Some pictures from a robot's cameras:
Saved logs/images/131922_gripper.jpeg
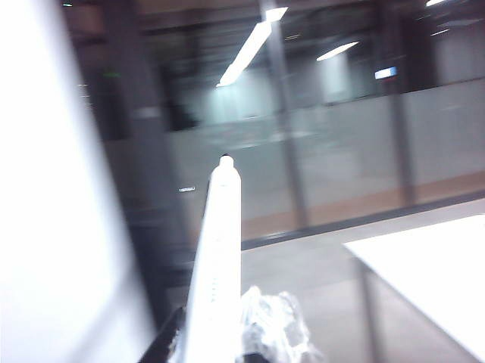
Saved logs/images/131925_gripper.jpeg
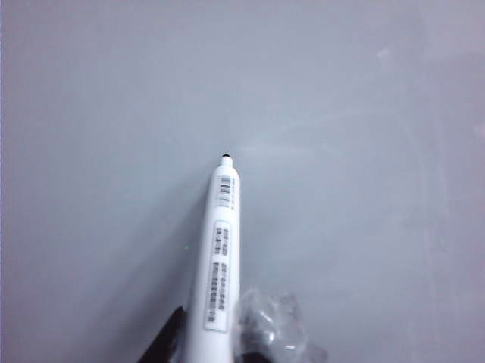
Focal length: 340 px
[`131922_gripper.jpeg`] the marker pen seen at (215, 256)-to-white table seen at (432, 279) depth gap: 0.74m
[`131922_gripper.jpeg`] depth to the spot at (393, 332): 1.84m
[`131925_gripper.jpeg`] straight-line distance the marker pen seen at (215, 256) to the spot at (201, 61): 0.10m
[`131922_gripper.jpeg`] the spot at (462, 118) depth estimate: 3.01m
